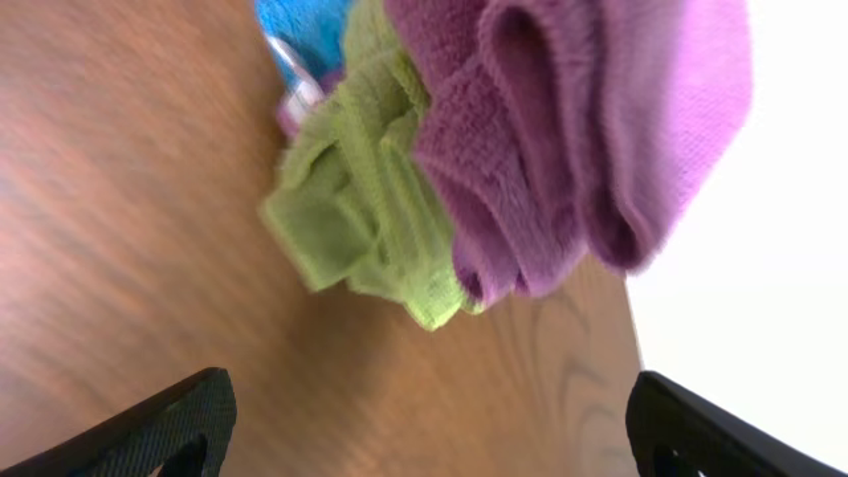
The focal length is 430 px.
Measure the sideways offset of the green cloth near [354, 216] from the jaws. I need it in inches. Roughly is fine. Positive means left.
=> 1
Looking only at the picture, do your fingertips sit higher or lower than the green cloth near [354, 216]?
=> lower
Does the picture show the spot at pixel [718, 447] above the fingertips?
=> no
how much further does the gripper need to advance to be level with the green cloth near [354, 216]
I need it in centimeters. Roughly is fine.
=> 9
